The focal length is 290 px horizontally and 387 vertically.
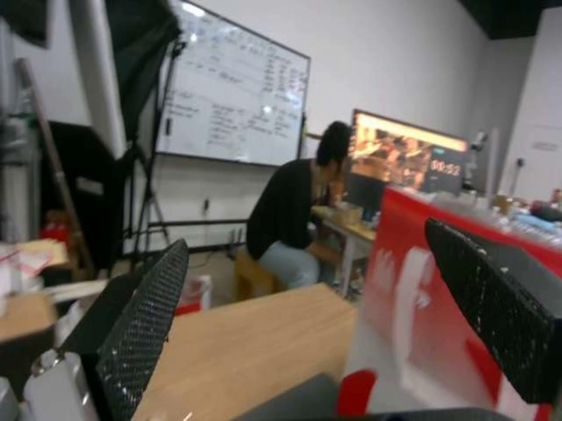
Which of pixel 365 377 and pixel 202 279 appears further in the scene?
pixel 202 279

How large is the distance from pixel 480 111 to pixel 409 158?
455.4 cm

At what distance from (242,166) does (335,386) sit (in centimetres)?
244.5

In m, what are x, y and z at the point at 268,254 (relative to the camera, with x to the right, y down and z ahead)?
(-0.069, 0.189, 1.771)

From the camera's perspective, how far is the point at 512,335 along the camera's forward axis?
7.4 centimetres

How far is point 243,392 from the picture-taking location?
18.27 inches

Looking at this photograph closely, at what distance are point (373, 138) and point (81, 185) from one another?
6.811ft

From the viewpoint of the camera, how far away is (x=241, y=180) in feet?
9.45

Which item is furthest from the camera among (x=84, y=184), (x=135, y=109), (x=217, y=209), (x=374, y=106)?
(x=374, y=106)

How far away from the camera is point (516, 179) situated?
4241mm

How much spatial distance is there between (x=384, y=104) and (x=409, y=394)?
3853 millimetres

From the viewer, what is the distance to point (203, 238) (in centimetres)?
276.7

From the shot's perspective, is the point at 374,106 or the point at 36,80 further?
the point at 374,106

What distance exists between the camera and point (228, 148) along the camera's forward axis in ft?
8.27

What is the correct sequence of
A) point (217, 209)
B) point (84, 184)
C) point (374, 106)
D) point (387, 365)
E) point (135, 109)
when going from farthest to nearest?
point (374, 106) → point (217, 209) → point (84, 184) → point (135, 109) → point (387, 365)

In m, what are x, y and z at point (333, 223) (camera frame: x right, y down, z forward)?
(0.297, 0.042, 1.573)

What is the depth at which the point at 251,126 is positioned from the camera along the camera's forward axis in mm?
2599

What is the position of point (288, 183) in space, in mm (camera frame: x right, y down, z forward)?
(53, -135, 1733)

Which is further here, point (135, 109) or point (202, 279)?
point (202, 279)

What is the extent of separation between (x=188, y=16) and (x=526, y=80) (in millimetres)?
4904

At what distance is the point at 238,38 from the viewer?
2338mm

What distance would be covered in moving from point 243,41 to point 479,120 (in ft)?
14.72

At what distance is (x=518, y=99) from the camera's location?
4.42 metres
